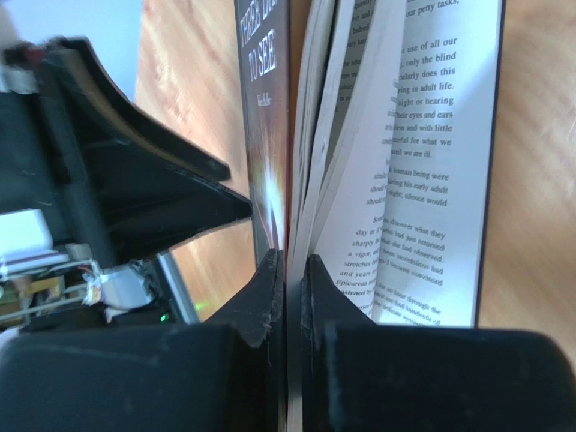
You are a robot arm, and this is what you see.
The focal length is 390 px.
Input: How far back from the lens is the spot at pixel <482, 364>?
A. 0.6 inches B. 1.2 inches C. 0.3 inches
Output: B
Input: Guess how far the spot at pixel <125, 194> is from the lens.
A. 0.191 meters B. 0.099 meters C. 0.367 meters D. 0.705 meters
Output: A
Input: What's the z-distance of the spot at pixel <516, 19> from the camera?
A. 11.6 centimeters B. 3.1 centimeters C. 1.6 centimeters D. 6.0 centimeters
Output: A
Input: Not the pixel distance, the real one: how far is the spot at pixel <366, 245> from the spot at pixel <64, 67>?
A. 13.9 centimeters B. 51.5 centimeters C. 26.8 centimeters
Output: A
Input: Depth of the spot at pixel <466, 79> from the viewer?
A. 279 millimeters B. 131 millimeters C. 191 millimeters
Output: B
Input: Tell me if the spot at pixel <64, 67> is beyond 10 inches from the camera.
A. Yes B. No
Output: B
